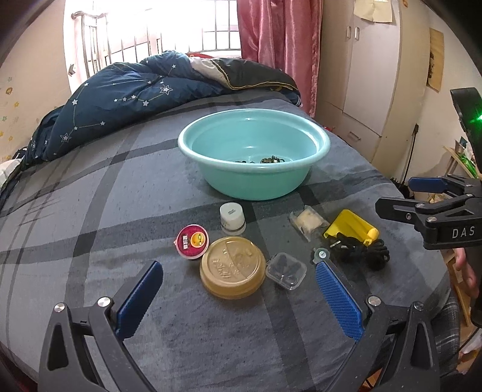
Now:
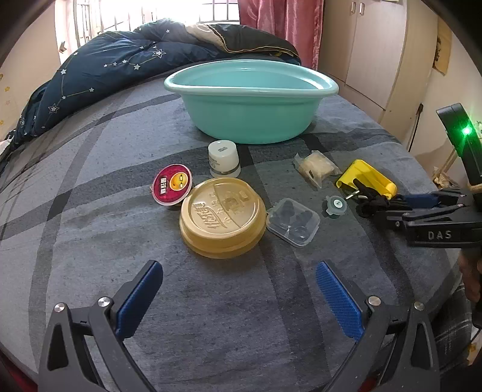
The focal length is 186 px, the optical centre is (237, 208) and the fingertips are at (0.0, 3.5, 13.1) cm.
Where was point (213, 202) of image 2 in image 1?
[225, 257]
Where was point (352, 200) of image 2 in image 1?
[336, 249]
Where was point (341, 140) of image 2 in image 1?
[332, 189]
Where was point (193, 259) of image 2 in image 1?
[212, 299]
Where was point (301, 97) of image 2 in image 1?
[297, 167]
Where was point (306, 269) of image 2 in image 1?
[294, 306]
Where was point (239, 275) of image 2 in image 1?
[246, 311]
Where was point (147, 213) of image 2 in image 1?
[172, 262]
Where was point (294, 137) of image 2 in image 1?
[291, 191]
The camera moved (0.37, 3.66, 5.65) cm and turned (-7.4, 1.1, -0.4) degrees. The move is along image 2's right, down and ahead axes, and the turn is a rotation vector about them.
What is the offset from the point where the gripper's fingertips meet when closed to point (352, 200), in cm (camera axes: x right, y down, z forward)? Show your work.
Same point in image 1: (336, 249)
Lens distortion: too large to triangulate
Depth ~ 18.5 cm
Right of the camera ~ 13.2 cm
Down from the camera ~ -0.8 cm
From the fingertips = (right, down, depth) - fingertips = (13.2, -0.8, 18.5) - (0.0, 3.5, 13.1) = (13.2, -4.3, 5.4) cm
Is that point where the fingertips would close? no
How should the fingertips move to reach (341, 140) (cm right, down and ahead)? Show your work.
Same point in image 1: (332, 189)
Lens distortion: too large to triangulate
Depth ~ 25.6 cm
Right of the camera ~ 16.9 cm
Down from the camera ~ -11.0 cm
From the fingertips = (right, down, depth) - fingertips = (16.9, -11.0, 25.6) - (0.0, 3.5, 13.1) = (16.9, -14.5, 12.5) cm
Is that point where the fingertips would close? no
